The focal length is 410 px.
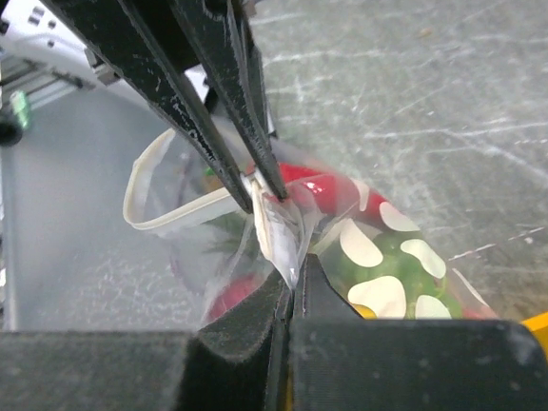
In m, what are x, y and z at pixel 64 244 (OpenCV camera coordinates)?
(-0.332, 0.063, 0.695)

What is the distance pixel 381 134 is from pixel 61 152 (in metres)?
0.553

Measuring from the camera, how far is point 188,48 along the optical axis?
0.153 meters

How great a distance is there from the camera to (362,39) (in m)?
0.610

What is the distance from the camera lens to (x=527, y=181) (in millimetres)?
472

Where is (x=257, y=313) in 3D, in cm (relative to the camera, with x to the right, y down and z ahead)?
(-0.3, 2.3, 8.8)

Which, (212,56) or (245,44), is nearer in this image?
(212,56)

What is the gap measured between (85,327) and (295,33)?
54.9 cm

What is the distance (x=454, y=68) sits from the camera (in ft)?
1.791

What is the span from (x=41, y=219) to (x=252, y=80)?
66.1 centimetres

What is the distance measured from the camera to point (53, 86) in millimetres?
814

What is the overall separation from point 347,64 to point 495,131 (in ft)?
0.764

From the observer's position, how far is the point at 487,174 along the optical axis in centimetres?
49.1

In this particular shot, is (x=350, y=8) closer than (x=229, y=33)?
No

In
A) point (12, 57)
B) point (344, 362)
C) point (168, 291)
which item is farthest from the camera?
point (12, 57)

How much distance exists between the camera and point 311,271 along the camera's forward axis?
0.118 meters

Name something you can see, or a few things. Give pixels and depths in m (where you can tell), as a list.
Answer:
- bag (383, 268): 0.178 m
- red chili pepper (310, 185)
- zipper (140, 204)

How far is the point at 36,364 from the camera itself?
34mm
